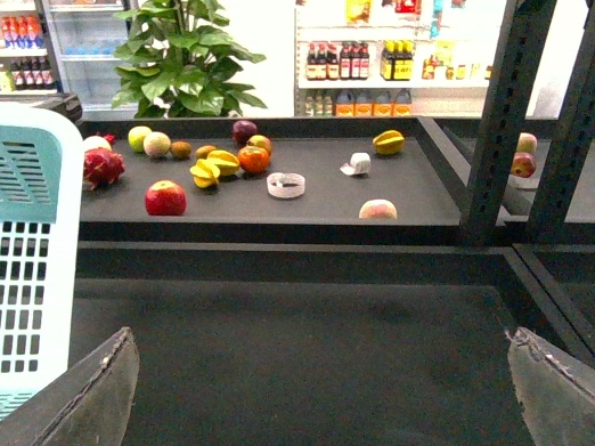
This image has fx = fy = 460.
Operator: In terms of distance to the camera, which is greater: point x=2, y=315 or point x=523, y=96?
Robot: point x=523, y=96
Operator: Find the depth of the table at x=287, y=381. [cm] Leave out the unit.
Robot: 62.6
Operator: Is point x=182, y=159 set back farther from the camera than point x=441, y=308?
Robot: Yes.
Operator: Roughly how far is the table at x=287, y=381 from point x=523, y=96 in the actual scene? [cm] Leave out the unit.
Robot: 54.8
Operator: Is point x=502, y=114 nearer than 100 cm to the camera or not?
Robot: Yes.
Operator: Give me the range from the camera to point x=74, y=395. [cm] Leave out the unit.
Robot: 7.3
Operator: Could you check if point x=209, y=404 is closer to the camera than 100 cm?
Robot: Yes.
